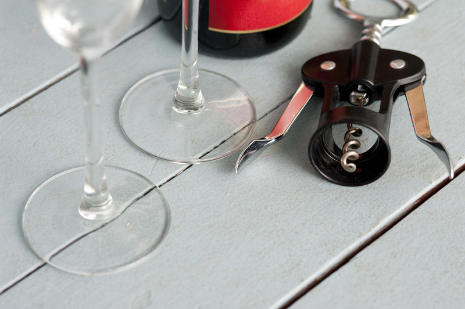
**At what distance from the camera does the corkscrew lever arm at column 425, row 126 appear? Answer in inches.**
17.8 in

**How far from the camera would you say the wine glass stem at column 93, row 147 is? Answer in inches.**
15.8 in

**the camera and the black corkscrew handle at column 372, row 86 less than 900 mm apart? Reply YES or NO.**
YES

